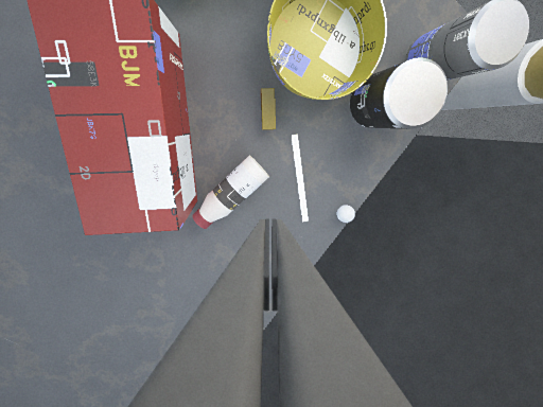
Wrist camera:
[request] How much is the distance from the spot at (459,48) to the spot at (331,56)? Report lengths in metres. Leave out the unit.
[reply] 0.149
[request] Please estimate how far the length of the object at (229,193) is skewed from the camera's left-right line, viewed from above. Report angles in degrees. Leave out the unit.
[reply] 42
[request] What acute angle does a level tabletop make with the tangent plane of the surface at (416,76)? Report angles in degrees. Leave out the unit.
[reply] 0
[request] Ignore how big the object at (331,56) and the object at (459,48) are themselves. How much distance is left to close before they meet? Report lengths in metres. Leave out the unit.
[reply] 0.063
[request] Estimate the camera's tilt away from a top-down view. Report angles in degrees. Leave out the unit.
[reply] 18
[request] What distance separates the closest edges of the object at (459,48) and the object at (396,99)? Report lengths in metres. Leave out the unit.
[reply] 0.023
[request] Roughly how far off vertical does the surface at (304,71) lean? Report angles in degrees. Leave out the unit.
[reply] 90
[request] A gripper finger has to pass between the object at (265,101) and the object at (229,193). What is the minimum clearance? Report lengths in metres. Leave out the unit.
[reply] 0.040
